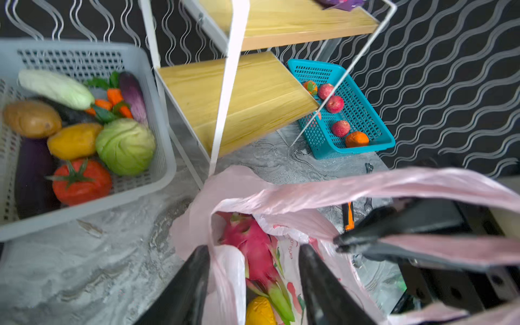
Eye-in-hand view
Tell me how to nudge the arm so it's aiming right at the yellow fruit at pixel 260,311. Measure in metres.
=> You point straight at the yellow fruit at pixel 260,311 after moving 0.010 metres right and 0.257 metres down.
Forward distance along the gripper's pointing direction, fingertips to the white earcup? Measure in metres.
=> I'd need a view that shows the white earcup, and this one doesn't.
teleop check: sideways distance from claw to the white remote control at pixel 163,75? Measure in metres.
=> This image doesn't seem to have a white remote control in it.
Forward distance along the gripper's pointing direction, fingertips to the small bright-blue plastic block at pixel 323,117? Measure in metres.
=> I can't find the small bright-blue plastic block in this picture.
